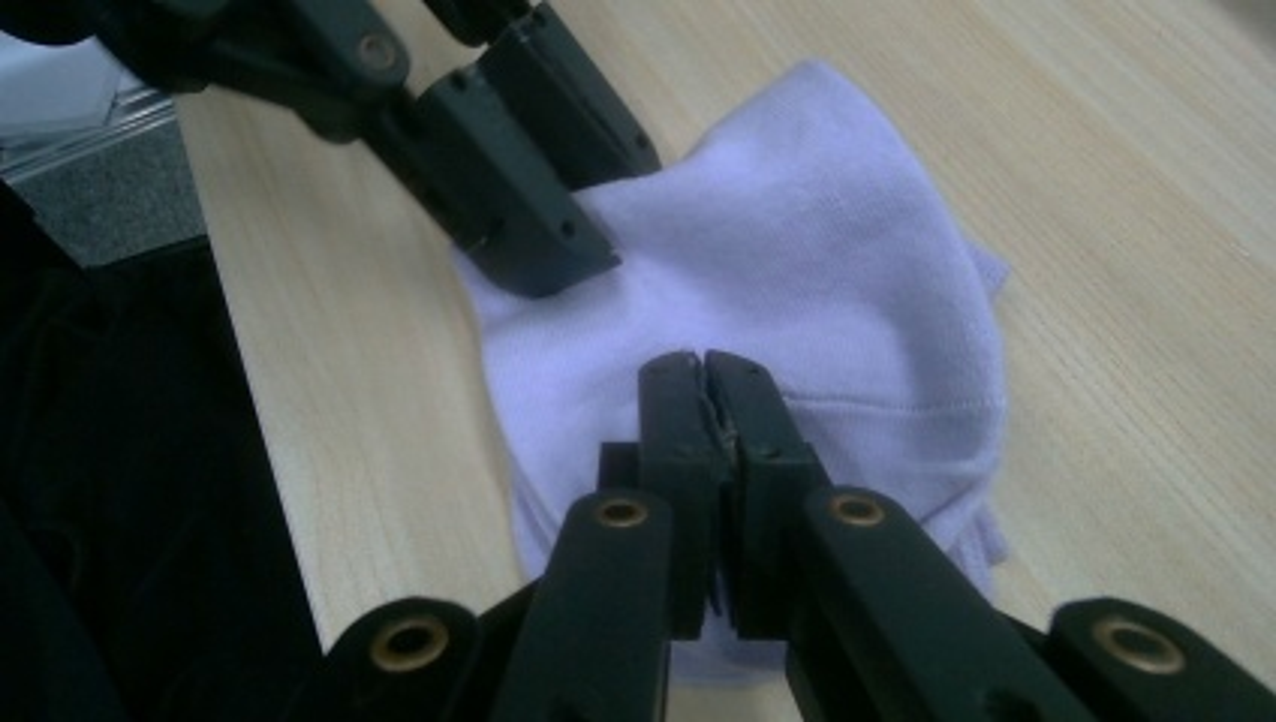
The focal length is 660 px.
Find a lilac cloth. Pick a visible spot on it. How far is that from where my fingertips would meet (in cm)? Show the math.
Where the fingertips would meet: pixel (688, 411), depth ≈ 11.2 cm
Lilac cloth: pixel (805, 266), depth ≈ 9.5 cm
Ahead = object depth − fingertip depth = 9.5 − 11.2 = -1.7 cm
Right of the fingertips ≈ 1.6 cm
Down from the fingertips ≈ -2.2 cm
Total distance = √(ahead² + right² + down²) = √((-1.7)² + 1.6² + (-2.2)²) = 3.2 cm
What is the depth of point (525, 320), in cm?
11.0
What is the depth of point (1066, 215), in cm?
13.8
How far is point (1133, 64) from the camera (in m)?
0.154
